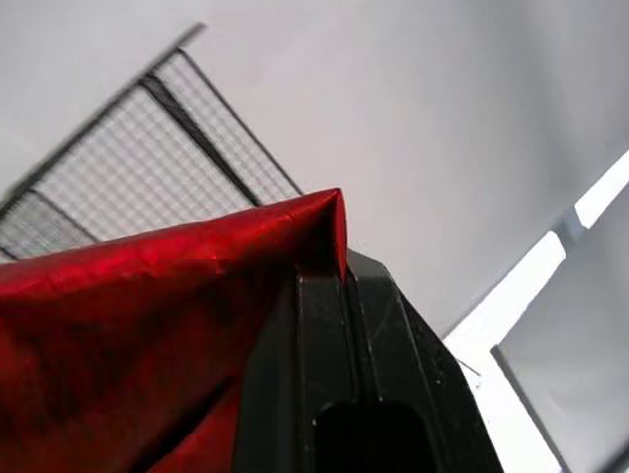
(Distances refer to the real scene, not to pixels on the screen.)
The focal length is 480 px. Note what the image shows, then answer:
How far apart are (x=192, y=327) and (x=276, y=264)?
0.02m

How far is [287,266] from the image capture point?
0.294 feet

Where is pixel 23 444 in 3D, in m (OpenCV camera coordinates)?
(-0.060, 0.043, 0.094)

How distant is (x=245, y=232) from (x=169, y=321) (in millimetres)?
25

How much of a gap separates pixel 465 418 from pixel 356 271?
27 millimetres

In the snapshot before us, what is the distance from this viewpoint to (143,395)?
0.10m

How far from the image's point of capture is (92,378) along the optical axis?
93 millimetres

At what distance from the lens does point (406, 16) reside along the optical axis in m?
0.85

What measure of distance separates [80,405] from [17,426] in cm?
1.3

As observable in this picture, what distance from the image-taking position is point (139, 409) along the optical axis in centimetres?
9.6

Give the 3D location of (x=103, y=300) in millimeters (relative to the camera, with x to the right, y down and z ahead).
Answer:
(-38, 12, 85)

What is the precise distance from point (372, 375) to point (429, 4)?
92.9 cm

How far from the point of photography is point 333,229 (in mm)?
86

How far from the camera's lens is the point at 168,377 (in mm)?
96

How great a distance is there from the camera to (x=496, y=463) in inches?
2.48

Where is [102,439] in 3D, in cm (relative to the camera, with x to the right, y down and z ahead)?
(-4.4, 4.3, 9.7)

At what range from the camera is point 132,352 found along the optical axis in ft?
0.31
